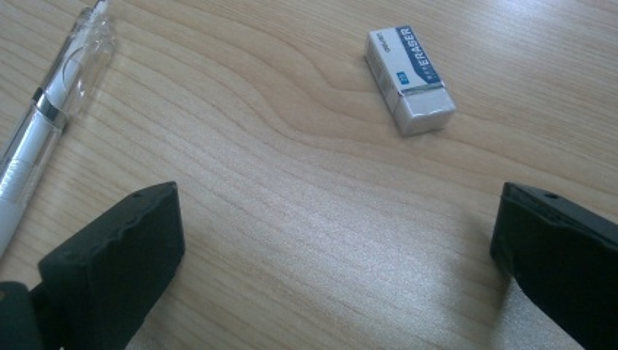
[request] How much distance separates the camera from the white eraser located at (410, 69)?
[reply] 11.4 centimetres
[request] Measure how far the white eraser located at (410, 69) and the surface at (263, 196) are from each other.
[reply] 6.9 centimetres
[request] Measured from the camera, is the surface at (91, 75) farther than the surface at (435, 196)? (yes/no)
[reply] yes
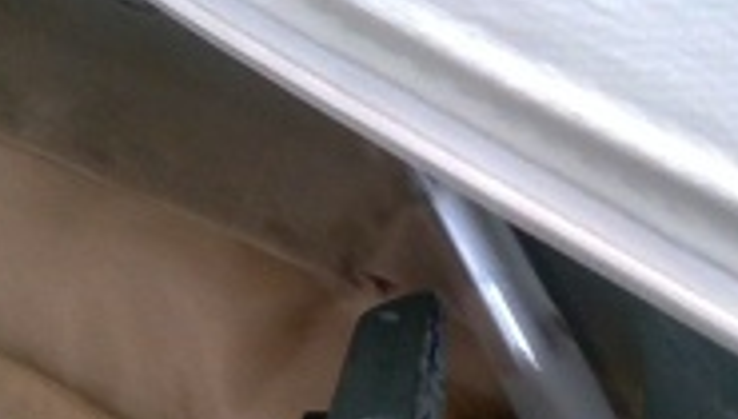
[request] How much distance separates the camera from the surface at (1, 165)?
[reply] 13.7 centimetres
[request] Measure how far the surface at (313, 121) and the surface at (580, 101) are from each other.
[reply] 7.9 centimetres
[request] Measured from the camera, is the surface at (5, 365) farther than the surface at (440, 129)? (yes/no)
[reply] yes
